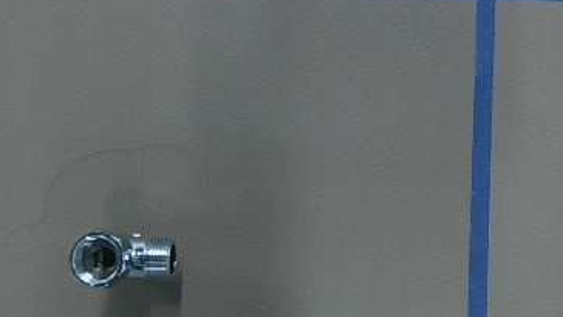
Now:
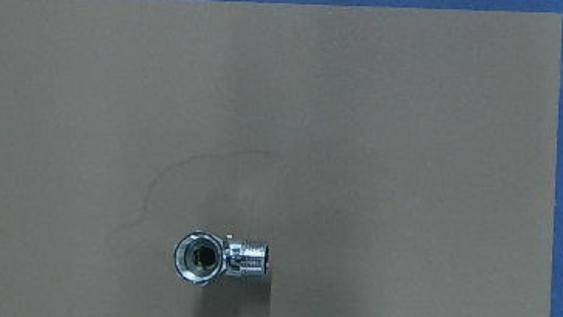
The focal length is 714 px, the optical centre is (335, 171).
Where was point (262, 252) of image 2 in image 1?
[167, 251]
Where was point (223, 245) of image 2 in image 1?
[123, 245]
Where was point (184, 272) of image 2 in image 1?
[82, 275]
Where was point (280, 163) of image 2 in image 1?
[189, 156]
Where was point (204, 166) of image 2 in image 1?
[109, 161]
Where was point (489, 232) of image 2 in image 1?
[406, 224]
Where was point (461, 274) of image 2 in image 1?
[378, 267]
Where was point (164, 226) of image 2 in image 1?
[68, 225]
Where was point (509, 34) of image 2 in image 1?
[424, 20]
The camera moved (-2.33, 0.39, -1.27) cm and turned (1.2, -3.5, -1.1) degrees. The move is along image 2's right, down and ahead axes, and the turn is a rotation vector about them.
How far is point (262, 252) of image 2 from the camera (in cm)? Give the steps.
Match in image 1: (167, 251)
Lens distortion: small
Corrected for the turn = (167, 251) rotated by (-1.2, 3.5, 1.1) degrees = (210, 262)
Shift in x = 210 - 262 = -52 px
Pixels from centre = 210 - 335 = -125 px
Depth = (focal length · move right - pixels from centre · move ahead) / shift = (714 · (-2.33) - (-125) · (-1.27)) / (-52) = (-1663.62 - 158.75) / (-52) = -1822.37 / (-52) = 35.0 cm
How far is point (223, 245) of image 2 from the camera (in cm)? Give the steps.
Match in image 1: (123, 245)
Lens distortion: small
Corrected for the turn = (123, 245) rotated by (-1.2, 3.5, 1.1) degrees = (168, 255)
Shift in x = 168 - 223 = -55 px
Pixels from centre = 168 - 335 = -167 px
Depth = (focal length · move right - pixels from centre · move ahead) / shift = (714 · (-2.33) - (-167) · (-1.27)) / (-55) = (-1663.62 - 212.09) / (-55) = -1875.71 / (-55) = 34.1 cm
